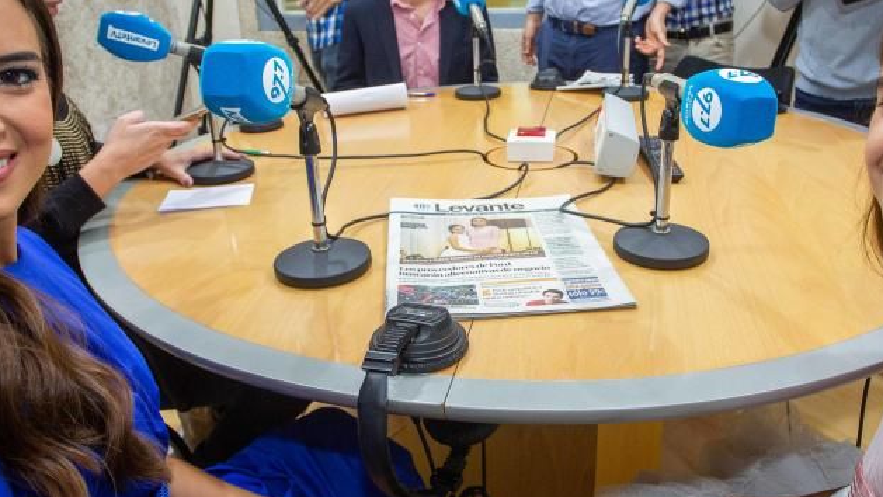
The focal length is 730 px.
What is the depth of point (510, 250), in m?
1.070
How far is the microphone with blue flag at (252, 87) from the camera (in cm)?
90.0
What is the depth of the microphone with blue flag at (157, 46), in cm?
121.2
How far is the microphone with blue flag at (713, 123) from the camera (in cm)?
91.9
